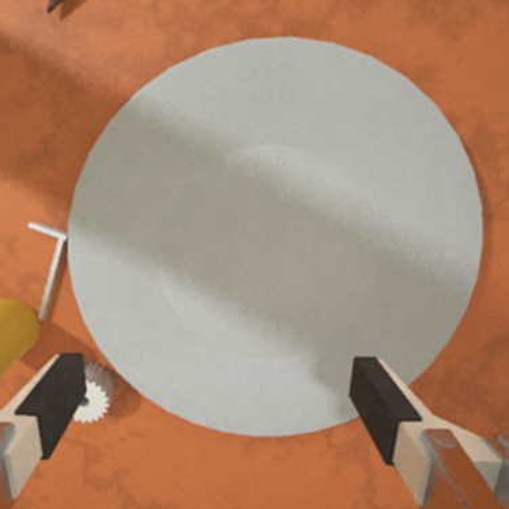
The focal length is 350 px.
### how far the gear at <97, 392> from gripper fingers
I need it in cm.
Approximately 15.4 centimetres.

### Which way is the plate at <272, 234>, left or right of the gripper jaws?
Right.

### Tell me the horizontal and vertical moves to align the end effector with the hex key at <55, 263>. I need it in cm.
Left by 10.7 centimetres / up by 0.1 centimetres.

### Which would be closer to the fingertips, the spot at pixel <44, 266> or the spot at pixel <426, 10>?
The spot at pixel <44, 266>.

### Fingertips to the spot at pixel <217, 33>: how far (cm)?
Approximately 18.1 centimetres.

### How far away along the pointing direction is the plate at <272, 234> from the gripper fingertips (cm)?
Approximately 11.6 centimetres.

